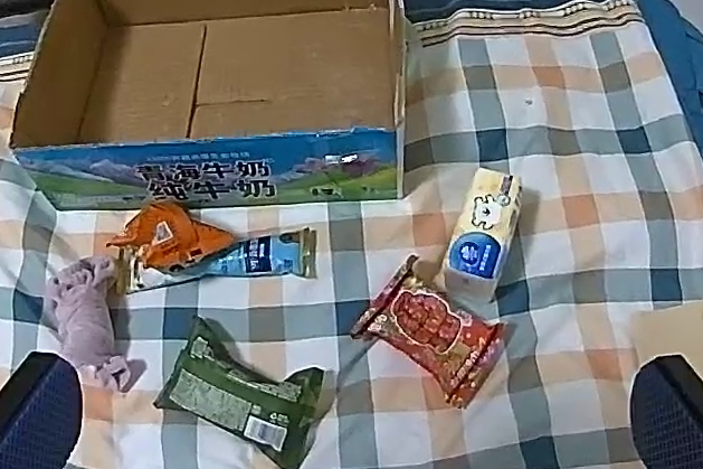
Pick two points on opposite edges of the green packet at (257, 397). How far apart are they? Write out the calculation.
True span ≈ 11.8 cm
Opposite edges: (176, 358), (314, 424)
Span in the image = √((314 - 176)² + (424 - 358)²) = 153 px
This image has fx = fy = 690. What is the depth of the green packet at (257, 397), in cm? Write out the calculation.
Depth = focal length · true span / span in the image = 690 · 11.8 / 153 = 53.2 cm
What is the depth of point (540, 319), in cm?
55.8
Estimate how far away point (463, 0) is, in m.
0.725
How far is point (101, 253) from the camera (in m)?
0.596
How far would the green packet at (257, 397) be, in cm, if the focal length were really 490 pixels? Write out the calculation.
Depth = focal length · true span / span in the image = 490 · 11.8 / 153 = 37.8 cm
